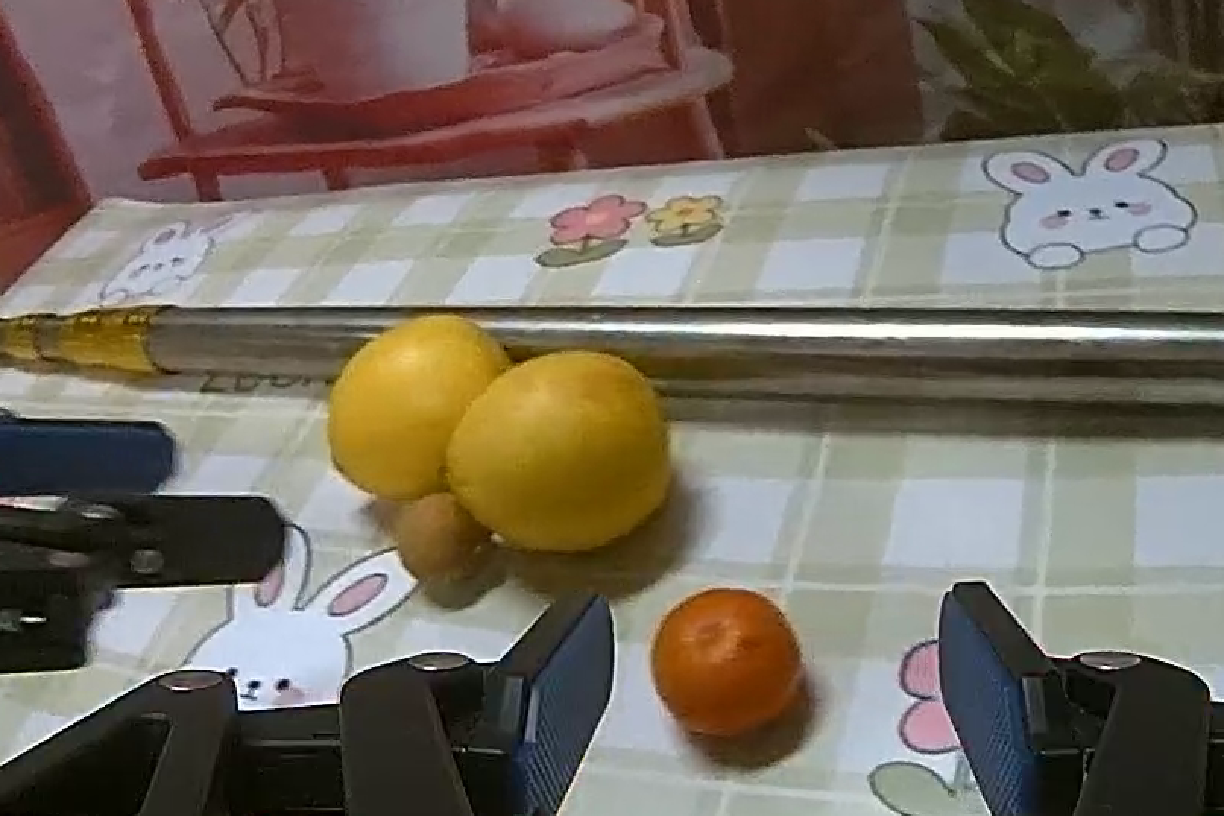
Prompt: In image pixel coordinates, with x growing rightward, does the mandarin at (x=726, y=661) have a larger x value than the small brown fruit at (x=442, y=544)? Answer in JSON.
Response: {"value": "yes"}

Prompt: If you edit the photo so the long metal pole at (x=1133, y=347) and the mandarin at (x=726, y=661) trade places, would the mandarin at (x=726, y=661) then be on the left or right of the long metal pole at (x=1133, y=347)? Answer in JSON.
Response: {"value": "right"}

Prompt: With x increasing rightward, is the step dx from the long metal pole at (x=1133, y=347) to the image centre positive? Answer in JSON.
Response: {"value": "no"}

